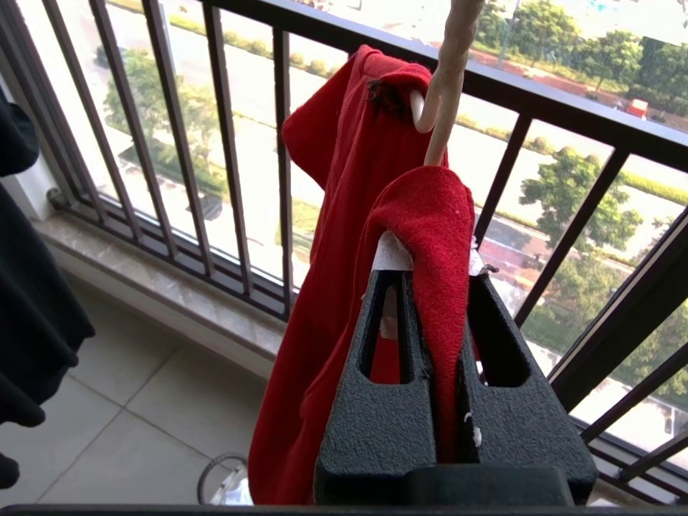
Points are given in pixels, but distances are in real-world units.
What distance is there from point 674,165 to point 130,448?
1411 mm

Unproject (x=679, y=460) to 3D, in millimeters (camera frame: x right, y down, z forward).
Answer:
(717, 433, 915)

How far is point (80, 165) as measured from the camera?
134.6 cm

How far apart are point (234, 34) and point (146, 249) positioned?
2.515 ft

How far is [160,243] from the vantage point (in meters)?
1.395

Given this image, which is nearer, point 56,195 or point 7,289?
point 7,289

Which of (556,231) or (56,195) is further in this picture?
(56,195)

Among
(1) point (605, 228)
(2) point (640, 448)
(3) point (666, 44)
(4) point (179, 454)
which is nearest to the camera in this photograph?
(3) point (666, 44)

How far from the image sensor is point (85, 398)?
140.1 centimetres

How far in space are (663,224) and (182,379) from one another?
4.337 feet

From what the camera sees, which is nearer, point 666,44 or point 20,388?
point 666,44

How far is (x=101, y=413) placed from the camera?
4.509ft

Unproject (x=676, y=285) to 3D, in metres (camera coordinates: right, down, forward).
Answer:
(0.501, 0.042, 0.648)

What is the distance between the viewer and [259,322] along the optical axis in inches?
50.21

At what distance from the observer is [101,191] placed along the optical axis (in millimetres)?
1414

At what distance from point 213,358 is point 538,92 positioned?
1.263m

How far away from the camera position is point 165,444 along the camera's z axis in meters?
1.321

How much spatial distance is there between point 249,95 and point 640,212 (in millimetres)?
704

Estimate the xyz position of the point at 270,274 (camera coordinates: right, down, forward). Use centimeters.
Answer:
(-19.3, 4.5, 126.8)

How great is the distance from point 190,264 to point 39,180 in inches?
20.09

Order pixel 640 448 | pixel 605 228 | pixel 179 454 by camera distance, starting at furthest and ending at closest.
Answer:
1. pixel 179 454
2. pixel 640 448
3. pixel 605 228

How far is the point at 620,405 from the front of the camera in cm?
84.8

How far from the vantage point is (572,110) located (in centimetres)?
52.5
